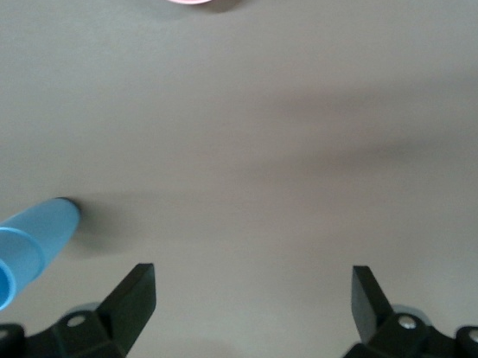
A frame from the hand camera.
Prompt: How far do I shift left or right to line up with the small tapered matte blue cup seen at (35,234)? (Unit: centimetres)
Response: left by 27.6 centimetres

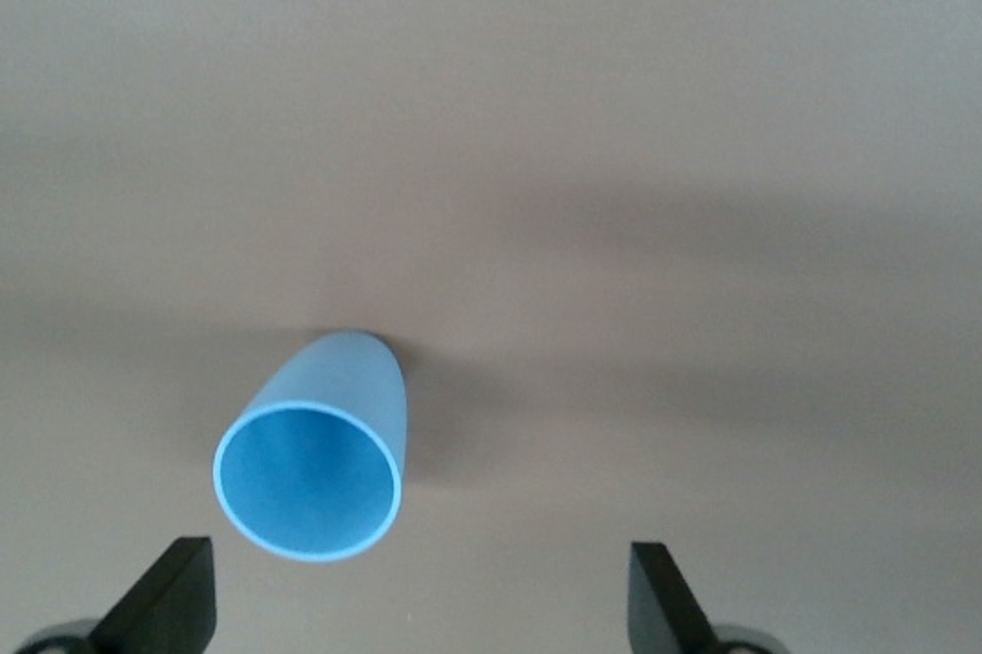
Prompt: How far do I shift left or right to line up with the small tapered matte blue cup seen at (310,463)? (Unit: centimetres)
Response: left by 7.0 centimetres

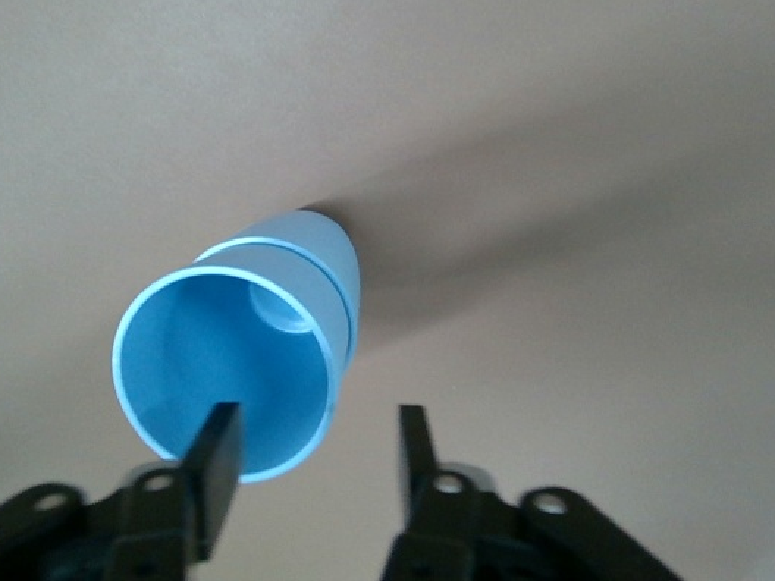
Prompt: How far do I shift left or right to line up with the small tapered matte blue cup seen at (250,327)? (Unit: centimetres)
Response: left by 4.6 centimetres

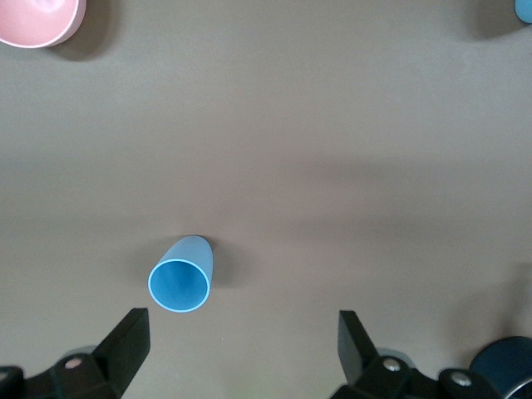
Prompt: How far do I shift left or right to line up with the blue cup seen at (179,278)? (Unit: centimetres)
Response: left by 11.7 centimetres

